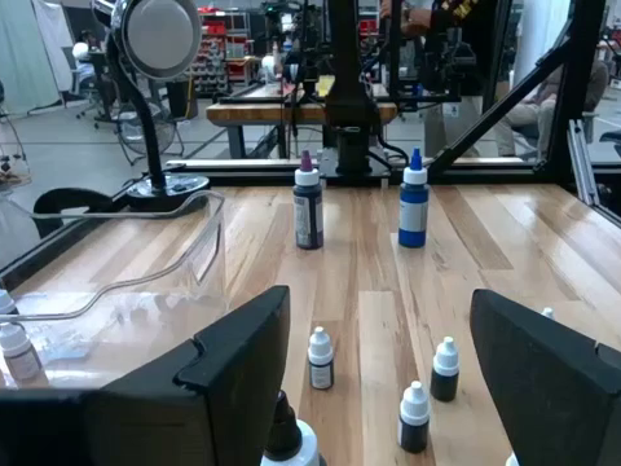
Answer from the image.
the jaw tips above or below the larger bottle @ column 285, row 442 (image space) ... above
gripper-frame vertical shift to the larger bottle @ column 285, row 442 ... 8.5 centimetres down
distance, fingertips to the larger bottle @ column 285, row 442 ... 10.1 centimetres
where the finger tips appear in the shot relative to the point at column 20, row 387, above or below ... above
